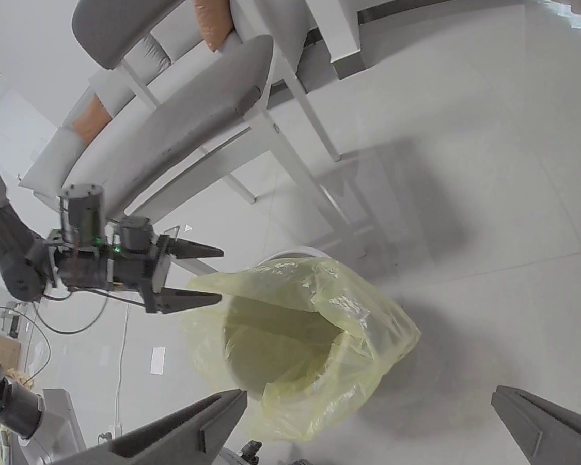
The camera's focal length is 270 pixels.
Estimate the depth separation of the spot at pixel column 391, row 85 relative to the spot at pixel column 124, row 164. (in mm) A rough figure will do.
It's 442 mm farther away.
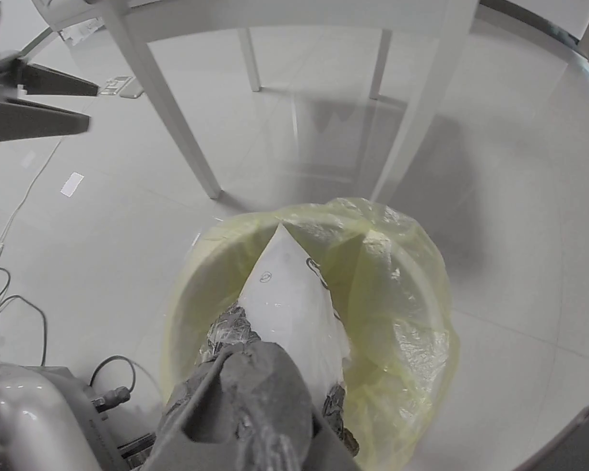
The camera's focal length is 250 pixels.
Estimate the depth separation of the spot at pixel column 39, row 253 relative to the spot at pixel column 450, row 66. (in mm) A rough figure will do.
It's 291 mm farther away.
